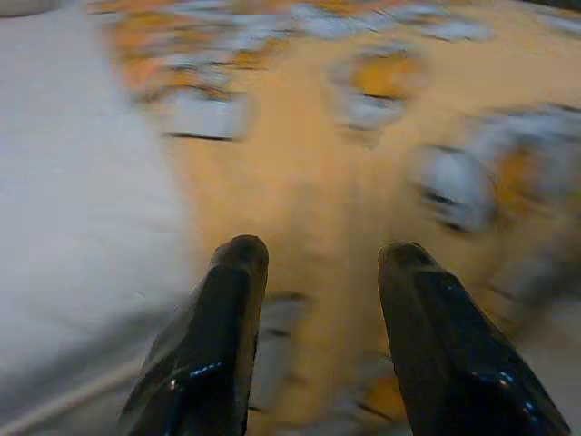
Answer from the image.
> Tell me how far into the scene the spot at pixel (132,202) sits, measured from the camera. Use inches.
14.3 in
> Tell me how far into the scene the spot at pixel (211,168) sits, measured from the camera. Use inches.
14.4 in
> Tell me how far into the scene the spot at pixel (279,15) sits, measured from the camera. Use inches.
29.9 in
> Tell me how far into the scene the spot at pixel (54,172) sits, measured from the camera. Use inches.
15.8 in
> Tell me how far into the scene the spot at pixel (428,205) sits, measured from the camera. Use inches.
15.9 in
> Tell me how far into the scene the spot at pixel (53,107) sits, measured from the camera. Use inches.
20.0 in
